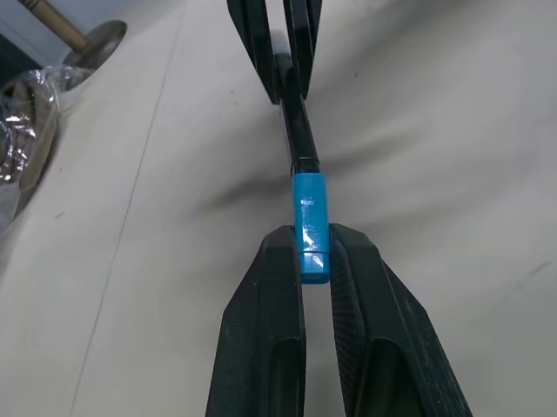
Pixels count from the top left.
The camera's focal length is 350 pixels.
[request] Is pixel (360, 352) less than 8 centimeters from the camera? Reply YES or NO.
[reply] YES
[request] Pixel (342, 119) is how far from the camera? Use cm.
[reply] Roughly 22.1 centimeters
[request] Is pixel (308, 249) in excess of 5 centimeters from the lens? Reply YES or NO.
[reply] YES
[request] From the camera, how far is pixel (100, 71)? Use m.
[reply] Roughly 0.547 meters
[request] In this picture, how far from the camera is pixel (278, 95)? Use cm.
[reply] Roughly 14.9 centimeters
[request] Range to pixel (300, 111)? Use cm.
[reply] Roughly 13.2 centimeters
